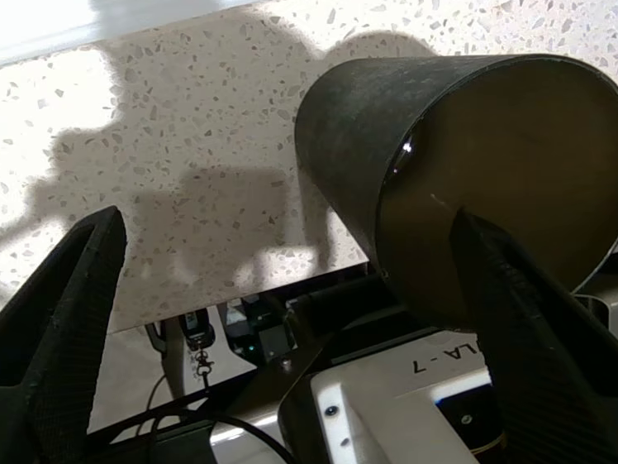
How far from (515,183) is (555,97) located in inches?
1.23

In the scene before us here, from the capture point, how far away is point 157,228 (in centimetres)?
24.8

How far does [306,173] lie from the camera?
0.257 meters

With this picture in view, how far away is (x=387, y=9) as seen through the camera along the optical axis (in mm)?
241

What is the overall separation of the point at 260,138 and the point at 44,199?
0.102 meters

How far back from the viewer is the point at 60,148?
0.225 metres

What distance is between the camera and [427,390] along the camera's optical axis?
0.369 metres

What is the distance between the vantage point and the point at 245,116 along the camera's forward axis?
24.1 cm

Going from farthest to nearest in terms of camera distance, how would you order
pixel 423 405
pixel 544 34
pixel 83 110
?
1. pixel 423 405
2. pixel 544 34
3. pixel 83 110

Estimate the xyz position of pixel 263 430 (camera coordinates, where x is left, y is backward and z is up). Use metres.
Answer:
(0.034, -0.381, -0.143)

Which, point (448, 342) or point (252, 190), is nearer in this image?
point (252, 190)

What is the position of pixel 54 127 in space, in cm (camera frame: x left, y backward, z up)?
(10.9, -22.2, 4.5)

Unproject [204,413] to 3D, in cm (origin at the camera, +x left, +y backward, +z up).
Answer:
(7.8, -38.9, -13.5)

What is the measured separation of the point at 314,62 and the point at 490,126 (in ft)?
0.292

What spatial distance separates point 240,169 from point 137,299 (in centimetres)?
8.3

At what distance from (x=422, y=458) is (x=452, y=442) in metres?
0.021

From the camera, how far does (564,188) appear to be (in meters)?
0.173

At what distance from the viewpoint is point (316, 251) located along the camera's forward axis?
0.896ft

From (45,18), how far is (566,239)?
222 mm

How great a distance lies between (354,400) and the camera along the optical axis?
0.381 m

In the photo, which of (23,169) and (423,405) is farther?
(423,405)

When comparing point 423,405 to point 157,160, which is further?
point 423,405

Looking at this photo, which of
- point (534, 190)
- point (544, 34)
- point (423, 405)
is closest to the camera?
point (534, 190)
